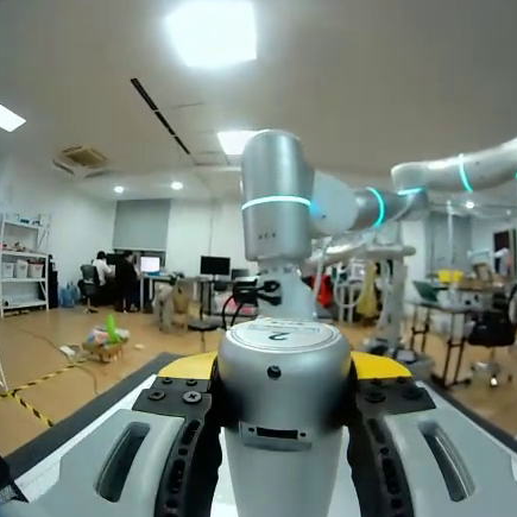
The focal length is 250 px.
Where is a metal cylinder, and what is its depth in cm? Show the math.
Position in the image: (276, 172)
Edge pixels: (243, 196), (310, 196)
Size in the image = 310 - 243 = 67 px
Actual size ≈ 9.7 cm
Depth = focal length * actual size / size in the image = 250 * 9.7 / 67 = 36.2 cm
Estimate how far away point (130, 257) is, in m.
4.17
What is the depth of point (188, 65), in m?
1.61
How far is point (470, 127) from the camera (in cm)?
215.2
